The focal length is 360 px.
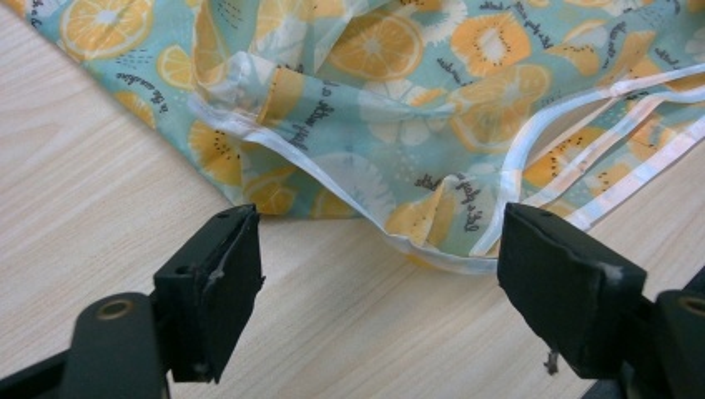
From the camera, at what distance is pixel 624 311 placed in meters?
0.064

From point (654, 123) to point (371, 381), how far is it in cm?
18.4

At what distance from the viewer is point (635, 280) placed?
63mm

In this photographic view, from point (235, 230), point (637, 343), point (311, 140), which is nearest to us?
point (637, 343)

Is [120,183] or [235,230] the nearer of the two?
[235,230]

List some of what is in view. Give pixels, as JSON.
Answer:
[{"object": "bag", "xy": [433, 100]}]

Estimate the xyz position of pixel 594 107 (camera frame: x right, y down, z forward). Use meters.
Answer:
(0.119, -0.046, 0.177)

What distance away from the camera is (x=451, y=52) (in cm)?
18.9

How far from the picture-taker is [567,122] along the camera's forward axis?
17.3cm

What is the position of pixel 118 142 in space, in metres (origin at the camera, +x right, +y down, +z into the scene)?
(-0.115, -0.029, 0.176)

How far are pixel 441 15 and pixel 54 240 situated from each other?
221 millimetres

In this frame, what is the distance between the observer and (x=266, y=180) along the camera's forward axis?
15.8 cm

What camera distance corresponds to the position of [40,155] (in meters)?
0.172

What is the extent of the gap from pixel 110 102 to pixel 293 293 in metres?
0.136

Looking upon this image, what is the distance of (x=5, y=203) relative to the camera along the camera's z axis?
0.540 feet

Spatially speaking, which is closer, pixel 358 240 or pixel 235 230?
pixel 235 230

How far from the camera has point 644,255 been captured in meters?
0.155

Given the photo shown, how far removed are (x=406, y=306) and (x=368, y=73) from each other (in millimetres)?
114
